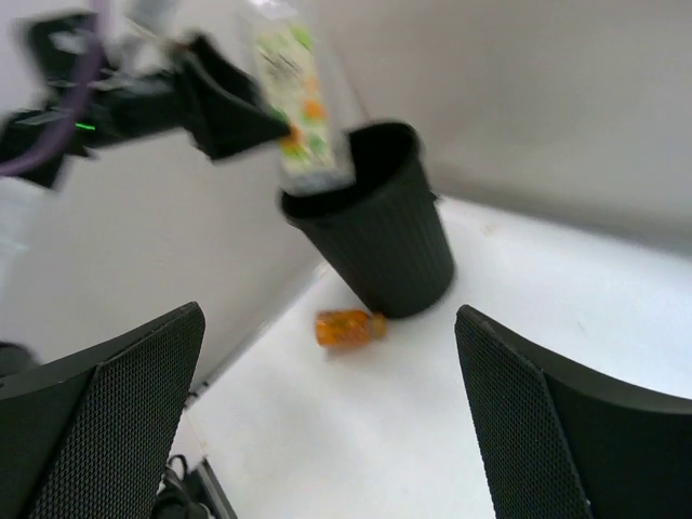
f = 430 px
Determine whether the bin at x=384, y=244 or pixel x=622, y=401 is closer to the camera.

The nearer one is pixel x=622, y=401.

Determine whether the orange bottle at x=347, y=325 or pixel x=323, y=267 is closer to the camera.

The nearer one is the orange bottle at x=347, y=325.

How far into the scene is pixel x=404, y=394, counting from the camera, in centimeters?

About 63.9 cm from the camera.

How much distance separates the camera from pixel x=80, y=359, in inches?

Its depth is about 3.7 in.

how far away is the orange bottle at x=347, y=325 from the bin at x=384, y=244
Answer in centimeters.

17.1 cm

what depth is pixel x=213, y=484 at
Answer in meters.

0.683 m or so.

